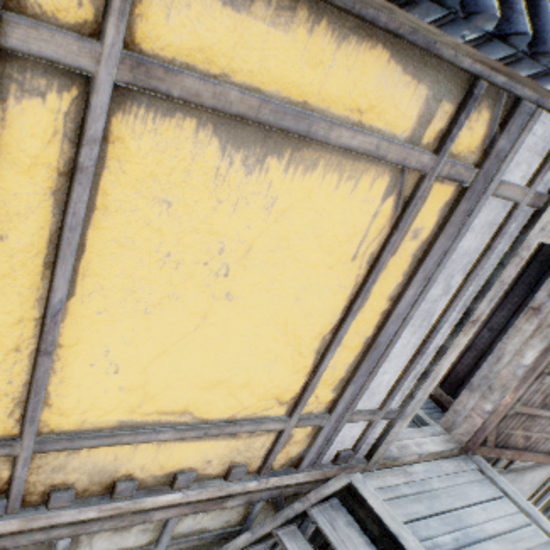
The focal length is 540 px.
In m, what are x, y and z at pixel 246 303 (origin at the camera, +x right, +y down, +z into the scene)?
(-0.16, 0.16, 2.84)

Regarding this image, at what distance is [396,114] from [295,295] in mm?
967

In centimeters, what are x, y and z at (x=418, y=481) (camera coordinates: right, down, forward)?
(124, 181, 465)

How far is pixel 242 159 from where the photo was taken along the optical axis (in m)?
2.40

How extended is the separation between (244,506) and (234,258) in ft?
7.28

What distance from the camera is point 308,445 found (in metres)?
3.94

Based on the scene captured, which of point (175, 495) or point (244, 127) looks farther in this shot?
point (175, 495)

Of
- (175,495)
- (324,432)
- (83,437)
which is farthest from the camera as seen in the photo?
(324,432)

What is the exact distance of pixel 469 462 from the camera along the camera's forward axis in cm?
525

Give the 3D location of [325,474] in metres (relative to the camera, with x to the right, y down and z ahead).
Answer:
(0.41, 1.61, 4.23)

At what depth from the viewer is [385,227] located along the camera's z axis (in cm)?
312

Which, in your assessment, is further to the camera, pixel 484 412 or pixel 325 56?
pixel 484 412

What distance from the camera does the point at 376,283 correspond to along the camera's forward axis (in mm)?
3343

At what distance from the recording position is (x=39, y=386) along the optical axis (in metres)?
2.33

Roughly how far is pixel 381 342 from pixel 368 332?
15cm

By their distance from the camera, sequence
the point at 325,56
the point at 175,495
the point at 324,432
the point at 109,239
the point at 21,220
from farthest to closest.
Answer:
the point at 324,432 → the point at 175,495 → the point at 325,56 → the point at 109,239 → the point at 21,220

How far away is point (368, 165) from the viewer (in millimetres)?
2814

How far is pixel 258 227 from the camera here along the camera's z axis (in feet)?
8.63

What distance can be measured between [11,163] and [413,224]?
7.07 ft

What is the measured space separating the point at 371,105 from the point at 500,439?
158 inches

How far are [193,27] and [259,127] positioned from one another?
0.47m

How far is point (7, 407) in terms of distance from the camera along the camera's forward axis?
233cm

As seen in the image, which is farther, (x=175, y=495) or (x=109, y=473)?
(x=175, y=495)
